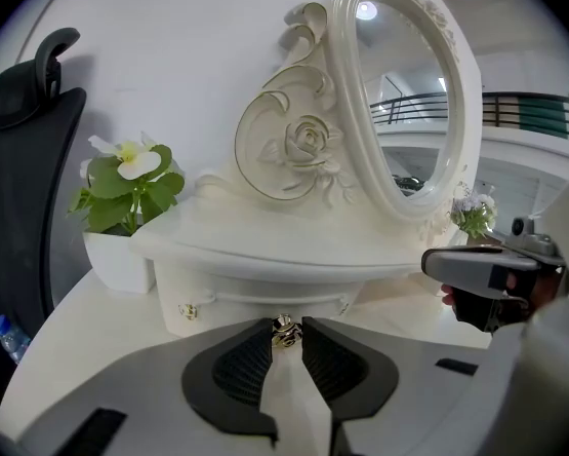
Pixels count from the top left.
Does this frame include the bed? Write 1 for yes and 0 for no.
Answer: 0
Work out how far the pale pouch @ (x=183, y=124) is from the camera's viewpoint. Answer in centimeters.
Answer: There isn't a pale pouch in this view.
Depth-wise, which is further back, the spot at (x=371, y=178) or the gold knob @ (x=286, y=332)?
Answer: That's the spot at (x=371, y=178).
